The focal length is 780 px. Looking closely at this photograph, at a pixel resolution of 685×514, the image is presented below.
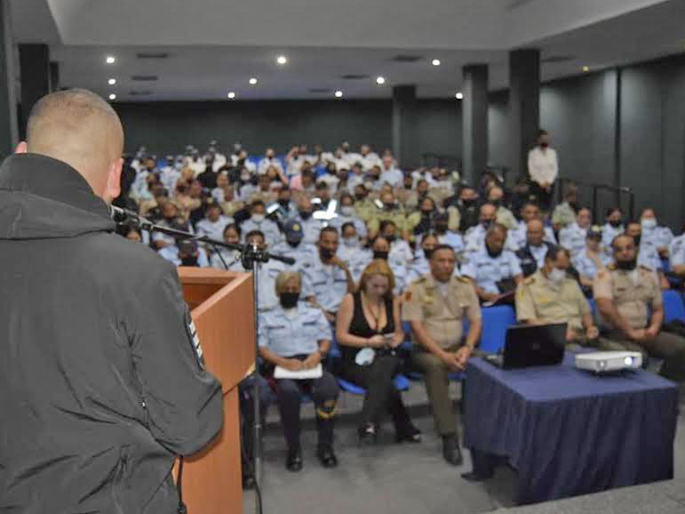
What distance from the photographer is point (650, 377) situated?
4.37m

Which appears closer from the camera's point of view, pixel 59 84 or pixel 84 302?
pixel 84 302

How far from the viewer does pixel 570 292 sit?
595cm

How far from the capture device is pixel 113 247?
4.03ft

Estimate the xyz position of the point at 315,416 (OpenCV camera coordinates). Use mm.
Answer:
(-176, 1051, 5154)

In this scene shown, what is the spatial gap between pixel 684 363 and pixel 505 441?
2470 mm

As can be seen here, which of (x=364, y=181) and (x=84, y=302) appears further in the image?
(x=364, y=181)

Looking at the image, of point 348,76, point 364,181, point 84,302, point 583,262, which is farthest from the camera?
point 348,76

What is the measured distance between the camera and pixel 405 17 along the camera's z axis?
11953 mm

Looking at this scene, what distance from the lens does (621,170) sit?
53.1ft

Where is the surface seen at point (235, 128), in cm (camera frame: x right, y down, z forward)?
(-315, -379, 2312)

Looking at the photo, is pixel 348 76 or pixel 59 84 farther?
pixel 348 76

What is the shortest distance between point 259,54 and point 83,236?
473 inches

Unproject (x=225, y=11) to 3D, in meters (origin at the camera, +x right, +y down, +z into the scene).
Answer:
(-1.66, -3.48, 11.09)

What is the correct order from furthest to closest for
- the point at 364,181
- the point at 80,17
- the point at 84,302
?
the point at 364,181, the point at 80,17, the point at 84,302

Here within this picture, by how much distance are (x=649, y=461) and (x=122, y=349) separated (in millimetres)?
3638

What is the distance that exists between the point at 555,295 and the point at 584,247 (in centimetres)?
342

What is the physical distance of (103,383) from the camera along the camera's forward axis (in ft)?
3.98

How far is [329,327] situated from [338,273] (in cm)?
166

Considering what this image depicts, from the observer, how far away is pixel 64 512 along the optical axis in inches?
48.7

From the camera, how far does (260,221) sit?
9110 mm

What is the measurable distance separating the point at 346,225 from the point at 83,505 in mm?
7225

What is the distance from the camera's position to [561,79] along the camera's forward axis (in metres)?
18.3
